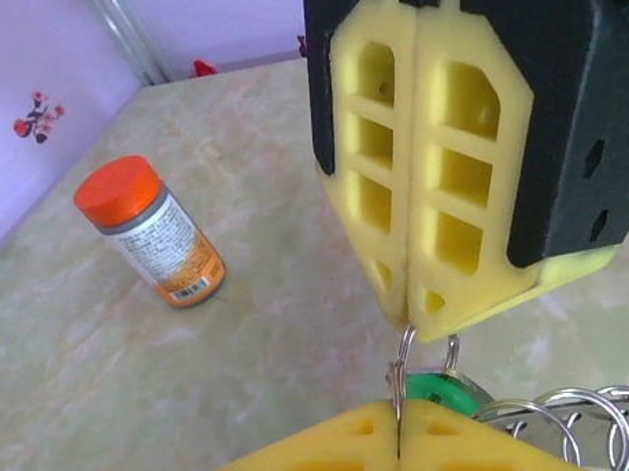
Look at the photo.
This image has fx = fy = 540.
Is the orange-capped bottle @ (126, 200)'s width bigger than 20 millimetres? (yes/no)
Yes.

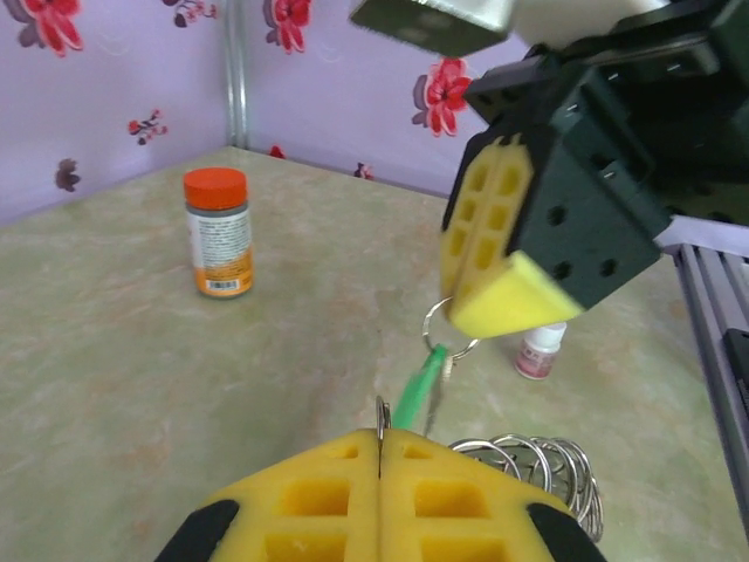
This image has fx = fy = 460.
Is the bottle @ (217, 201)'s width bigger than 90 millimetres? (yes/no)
No.

